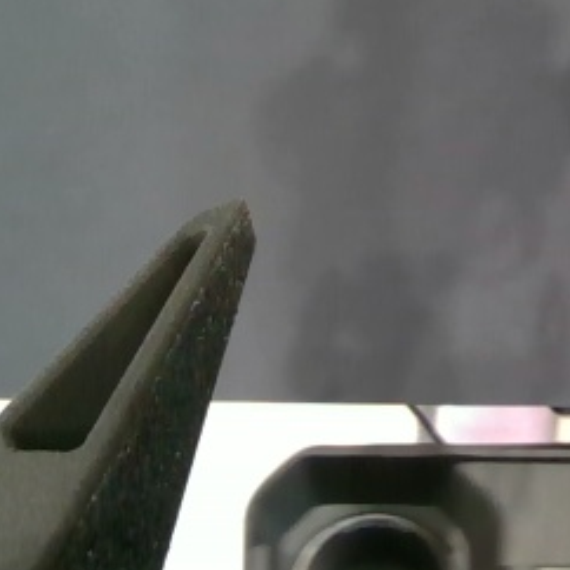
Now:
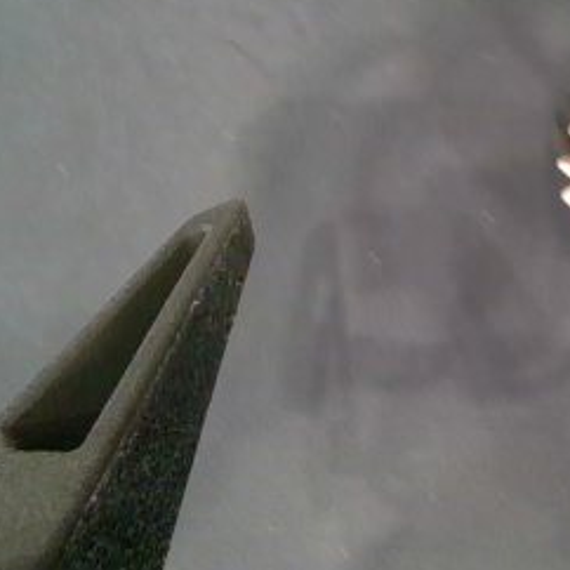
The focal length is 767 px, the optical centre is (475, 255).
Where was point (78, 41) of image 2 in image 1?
out of view
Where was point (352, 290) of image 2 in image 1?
out of view
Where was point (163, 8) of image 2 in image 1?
out of view
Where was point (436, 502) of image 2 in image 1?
out of view
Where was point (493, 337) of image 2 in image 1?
out of view
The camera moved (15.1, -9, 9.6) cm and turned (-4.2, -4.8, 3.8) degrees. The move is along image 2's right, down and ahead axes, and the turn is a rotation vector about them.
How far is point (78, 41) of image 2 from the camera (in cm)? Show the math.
Same point in image 1: out of view, so can't triangulate
Estimated depth ≈ 17.7 cm
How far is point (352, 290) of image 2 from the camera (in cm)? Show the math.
Same point in image 1: out of view, so can't triangulate
Estimated depth ≈ 21.4 cm
